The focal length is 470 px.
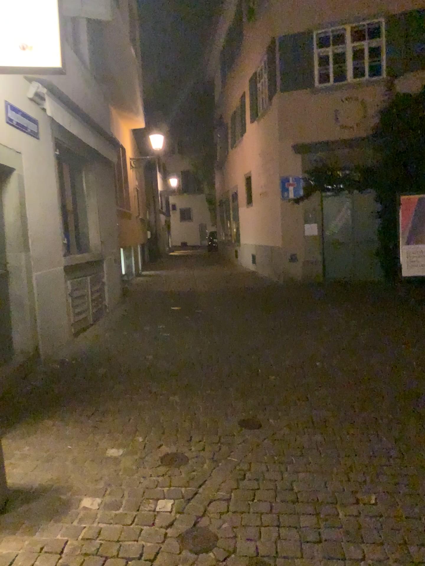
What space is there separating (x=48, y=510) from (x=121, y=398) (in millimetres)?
1627

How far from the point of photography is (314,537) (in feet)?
7.54

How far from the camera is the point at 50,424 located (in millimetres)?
3545

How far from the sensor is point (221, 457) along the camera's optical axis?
10.1 ft

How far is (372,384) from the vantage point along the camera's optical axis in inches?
176

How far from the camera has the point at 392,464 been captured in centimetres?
299

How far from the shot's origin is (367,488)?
271 centimetres

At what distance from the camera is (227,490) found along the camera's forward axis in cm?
270

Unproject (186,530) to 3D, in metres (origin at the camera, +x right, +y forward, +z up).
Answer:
(-0.13, 2.35, -1.27)

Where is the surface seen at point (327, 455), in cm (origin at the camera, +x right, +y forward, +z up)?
(77, 311, -118)

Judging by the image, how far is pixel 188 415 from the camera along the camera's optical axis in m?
3.77

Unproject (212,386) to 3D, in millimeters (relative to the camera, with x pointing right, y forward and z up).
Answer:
(9, 4430, -1039)

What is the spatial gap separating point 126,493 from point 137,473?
0.21 m

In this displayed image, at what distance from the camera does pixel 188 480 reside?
9.22 feet

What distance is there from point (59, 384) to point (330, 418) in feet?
8.09
